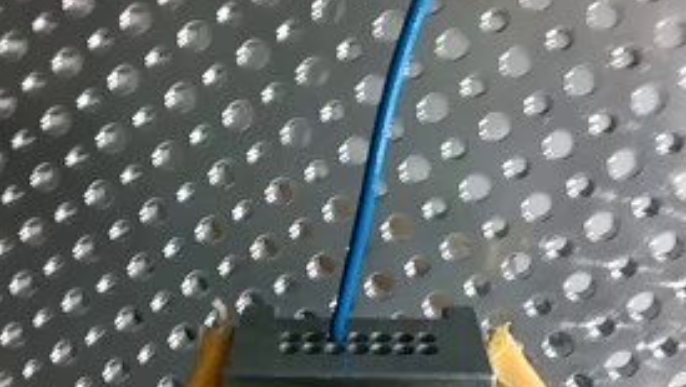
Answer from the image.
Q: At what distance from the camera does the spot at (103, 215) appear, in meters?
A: The camera is 0.258 meters from the spot at (103, 215).
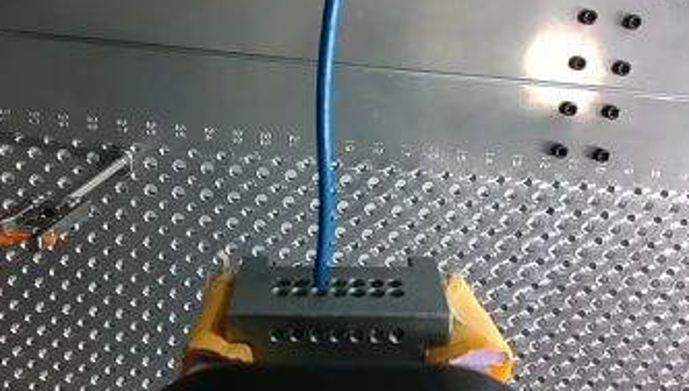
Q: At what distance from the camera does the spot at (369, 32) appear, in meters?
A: The camera is 0.419 meters from the spot at (369, 32).
